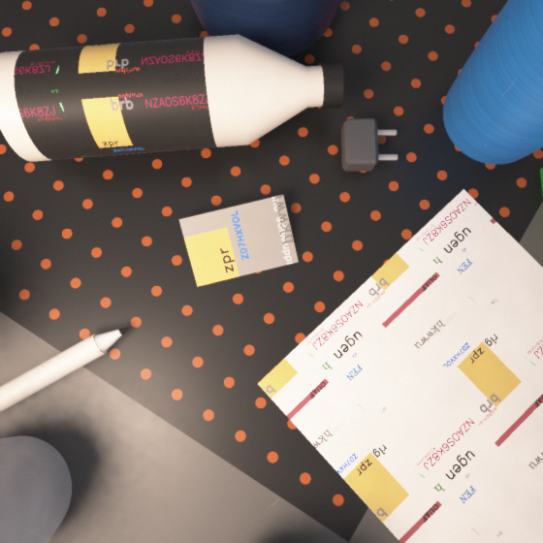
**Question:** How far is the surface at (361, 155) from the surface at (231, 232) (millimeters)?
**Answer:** 108

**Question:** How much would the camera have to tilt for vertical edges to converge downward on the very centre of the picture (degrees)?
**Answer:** 7

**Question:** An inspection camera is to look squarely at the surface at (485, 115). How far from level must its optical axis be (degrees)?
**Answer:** 2

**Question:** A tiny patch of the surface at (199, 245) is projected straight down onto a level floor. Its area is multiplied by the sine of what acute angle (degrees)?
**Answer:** 72

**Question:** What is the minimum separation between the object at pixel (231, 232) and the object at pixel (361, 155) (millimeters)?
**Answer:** 51

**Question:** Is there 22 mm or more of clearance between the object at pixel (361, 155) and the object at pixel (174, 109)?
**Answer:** No.

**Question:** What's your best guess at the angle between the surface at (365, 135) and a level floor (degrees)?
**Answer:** 0

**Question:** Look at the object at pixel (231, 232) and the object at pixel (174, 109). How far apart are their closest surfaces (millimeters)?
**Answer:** 39

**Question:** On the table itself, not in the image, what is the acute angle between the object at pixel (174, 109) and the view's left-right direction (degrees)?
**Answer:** 5

